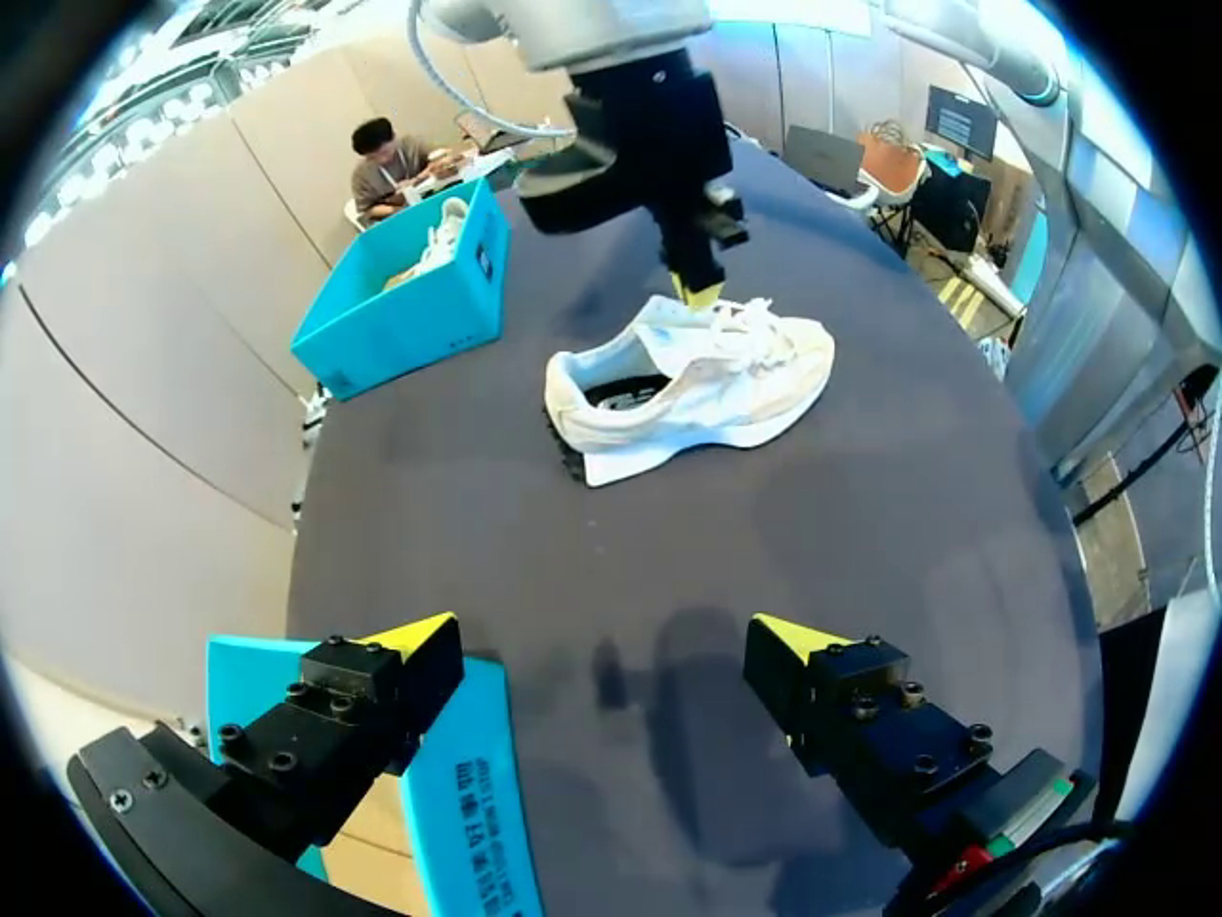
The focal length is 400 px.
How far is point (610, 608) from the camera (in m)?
0.32
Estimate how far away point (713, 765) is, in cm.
24.1
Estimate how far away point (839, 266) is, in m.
0.47
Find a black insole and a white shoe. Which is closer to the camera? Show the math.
Black insole: pixel (625, 392), depth ≈ 36.8 cm
White shoe: pixel (728, 373), depth ≈ 30.1 cm
Depths: 30.1 < 36.8
Answer: white shoe
